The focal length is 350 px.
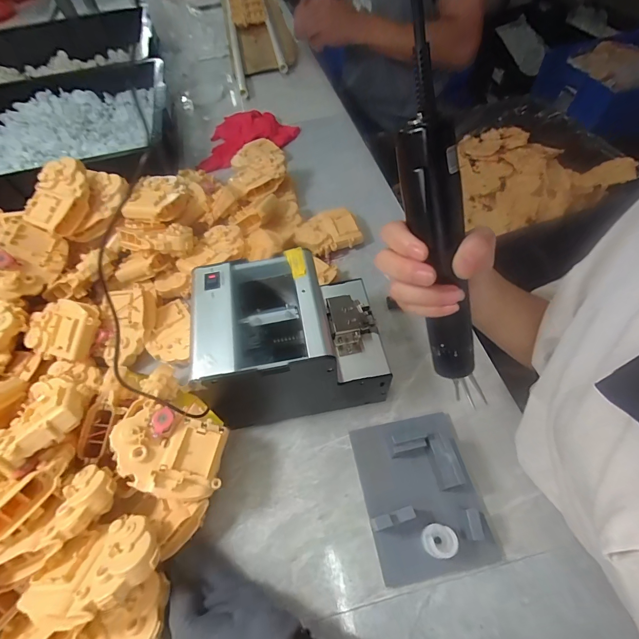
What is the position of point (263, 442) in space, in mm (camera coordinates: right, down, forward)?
(-64, 139, 396)

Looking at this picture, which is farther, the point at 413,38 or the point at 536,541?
the point at 413,38

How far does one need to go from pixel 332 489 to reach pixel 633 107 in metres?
1.757

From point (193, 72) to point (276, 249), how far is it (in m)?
0.787

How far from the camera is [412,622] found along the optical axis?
30.9 cm

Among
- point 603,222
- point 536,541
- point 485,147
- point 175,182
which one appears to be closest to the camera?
point 536,541

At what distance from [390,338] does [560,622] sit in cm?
29.8

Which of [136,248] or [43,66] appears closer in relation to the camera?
[136,248]

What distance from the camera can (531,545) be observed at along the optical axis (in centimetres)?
33.4

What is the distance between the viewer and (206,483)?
0.309m

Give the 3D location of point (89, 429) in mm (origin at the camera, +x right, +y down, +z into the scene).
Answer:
(-233, 111, 349)

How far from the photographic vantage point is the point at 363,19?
811mm

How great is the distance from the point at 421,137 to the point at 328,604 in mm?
387

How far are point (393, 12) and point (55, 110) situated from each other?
2.475ft

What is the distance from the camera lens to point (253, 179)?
1.776 ft

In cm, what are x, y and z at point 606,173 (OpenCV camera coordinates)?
(59.9, -30.5, 73.8)

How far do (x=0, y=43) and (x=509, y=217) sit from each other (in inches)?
53.17

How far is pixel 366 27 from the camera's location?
0.804 metres

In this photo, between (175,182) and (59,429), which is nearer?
(59,429)

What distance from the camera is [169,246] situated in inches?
17.52

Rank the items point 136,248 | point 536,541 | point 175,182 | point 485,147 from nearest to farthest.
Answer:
1. point 536,541
2. point 136,248
3. point 175,182
4. point 485,147

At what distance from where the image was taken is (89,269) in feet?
1.420

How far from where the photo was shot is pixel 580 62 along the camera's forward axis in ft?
4.899
